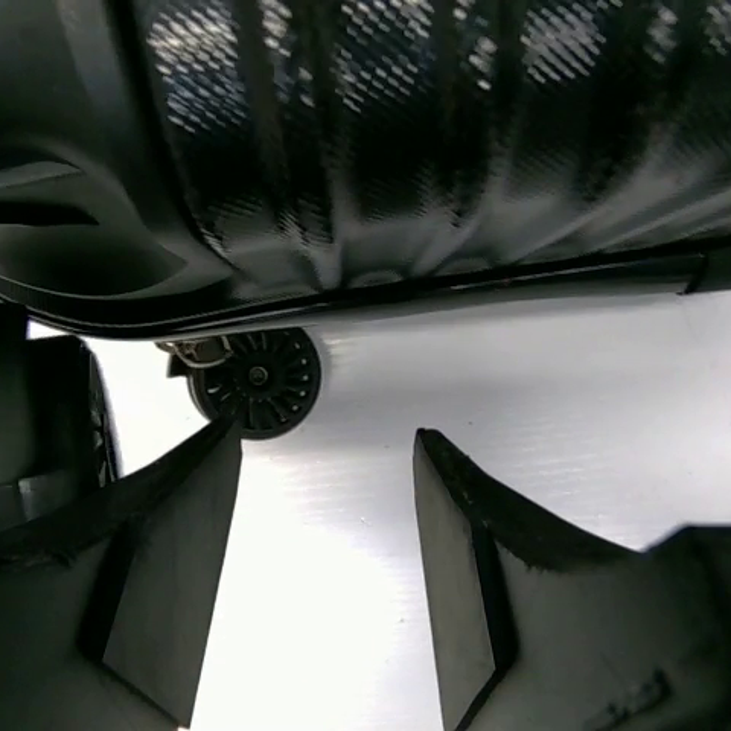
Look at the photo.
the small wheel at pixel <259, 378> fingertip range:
4.5 in
